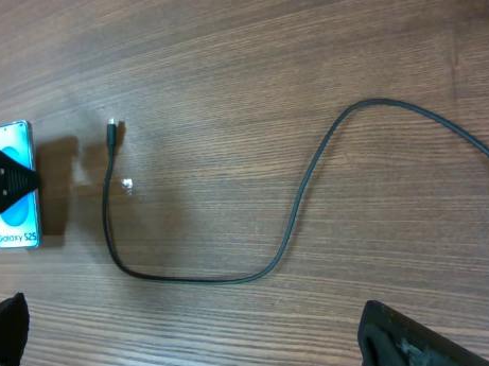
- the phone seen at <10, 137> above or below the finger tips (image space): Above
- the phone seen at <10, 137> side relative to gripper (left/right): Left
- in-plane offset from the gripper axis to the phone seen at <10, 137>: 21.4 centimeters to the left / 3.8 centimeters down
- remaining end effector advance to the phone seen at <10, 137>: 31.0 centimeters
